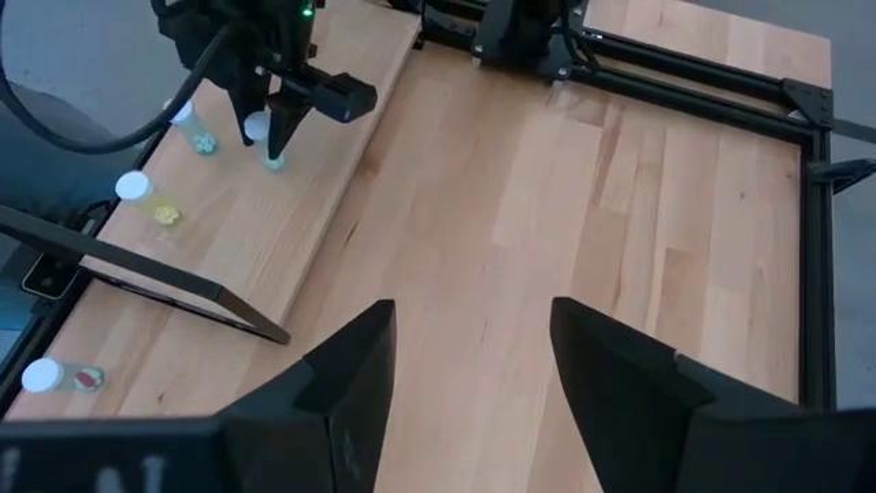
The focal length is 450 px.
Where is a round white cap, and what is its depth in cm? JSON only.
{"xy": [134, 184], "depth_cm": 37.1}
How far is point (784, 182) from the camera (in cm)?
52.6
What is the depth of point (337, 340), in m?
0.081
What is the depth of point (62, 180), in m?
0.488
